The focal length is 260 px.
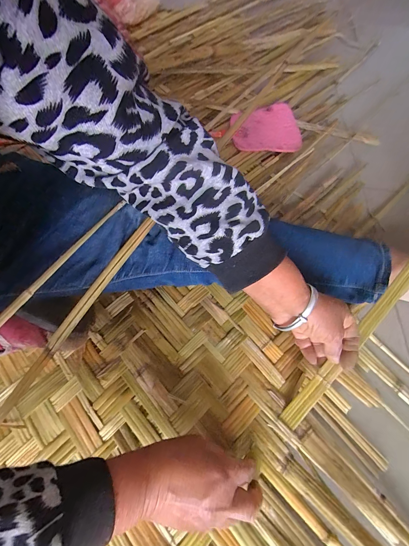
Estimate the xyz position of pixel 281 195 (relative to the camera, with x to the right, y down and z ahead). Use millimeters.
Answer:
(156, -157, 527)

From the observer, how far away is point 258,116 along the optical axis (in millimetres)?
635

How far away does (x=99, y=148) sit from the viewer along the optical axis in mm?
192

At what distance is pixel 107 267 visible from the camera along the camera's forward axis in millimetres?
319

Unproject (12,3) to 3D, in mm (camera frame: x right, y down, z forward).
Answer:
(-93, -130, 125)

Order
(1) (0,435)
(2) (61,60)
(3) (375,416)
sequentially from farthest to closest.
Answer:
(3) (375,416) > (1) (0,435) > (2) (61,60)

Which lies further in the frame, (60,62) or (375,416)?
(375,416)

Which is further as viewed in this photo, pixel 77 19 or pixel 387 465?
pixel 387 465

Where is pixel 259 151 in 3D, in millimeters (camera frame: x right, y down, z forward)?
(123, -268, 574)

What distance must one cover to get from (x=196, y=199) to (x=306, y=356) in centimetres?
26.5

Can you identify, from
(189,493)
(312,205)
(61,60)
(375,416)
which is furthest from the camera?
(312,205)

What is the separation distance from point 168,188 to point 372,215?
1.584 ft

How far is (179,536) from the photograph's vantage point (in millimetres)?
288

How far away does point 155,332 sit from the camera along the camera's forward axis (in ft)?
1.24

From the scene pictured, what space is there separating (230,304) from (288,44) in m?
1.17

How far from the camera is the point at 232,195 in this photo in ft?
0.85

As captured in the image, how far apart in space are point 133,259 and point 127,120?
0.606 feet

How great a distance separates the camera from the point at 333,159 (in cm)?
60.6

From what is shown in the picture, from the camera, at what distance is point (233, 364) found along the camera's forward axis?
0.36 metres

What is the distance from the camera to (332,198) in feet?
1.85

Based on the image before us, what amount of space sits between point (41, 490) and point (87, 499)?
0.04 m

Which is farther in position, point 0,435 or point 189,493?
point 0,435

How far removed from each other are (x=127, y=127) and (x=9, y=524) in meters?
0.29
